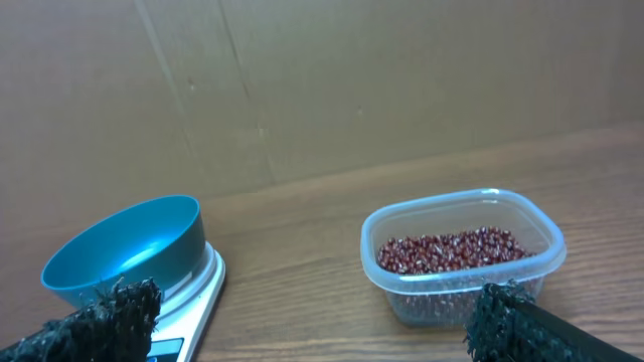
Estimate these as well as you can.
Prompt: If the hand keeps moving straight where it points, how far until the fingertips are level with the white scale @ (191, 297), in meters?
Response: 0.199

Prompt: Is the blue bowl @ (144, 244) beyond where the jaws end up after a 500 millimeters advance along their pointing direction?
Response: No

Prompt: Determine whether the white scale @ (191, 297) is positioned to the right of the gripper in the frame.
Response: No

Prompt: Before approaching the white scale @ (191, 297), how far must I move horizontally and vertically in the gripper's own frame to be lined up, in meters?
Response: left 0.142; down 0.195

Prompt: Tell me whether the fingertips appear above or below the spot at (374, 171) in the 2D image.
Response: Below

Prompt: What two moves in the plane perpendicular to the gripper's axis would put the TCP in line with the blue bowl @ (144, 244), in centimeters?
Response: left 23.6; down 18.9

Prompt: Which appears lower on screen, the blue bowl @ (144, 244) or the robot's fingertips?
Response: The robot's fingertips

